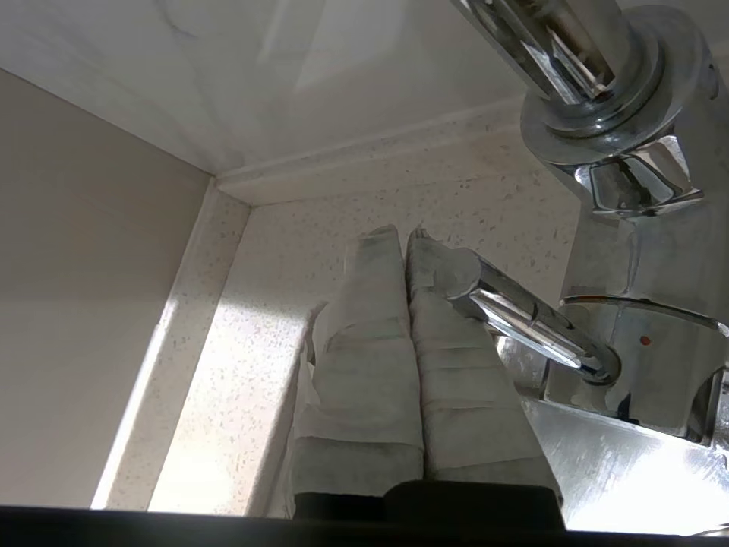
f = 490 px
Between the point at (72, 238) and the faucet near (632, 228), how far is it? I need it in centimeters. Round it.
42 cm

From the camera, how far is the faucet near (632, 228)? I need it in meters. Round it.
That's 0.15 m.

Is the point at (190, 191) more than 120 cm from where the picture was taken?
no

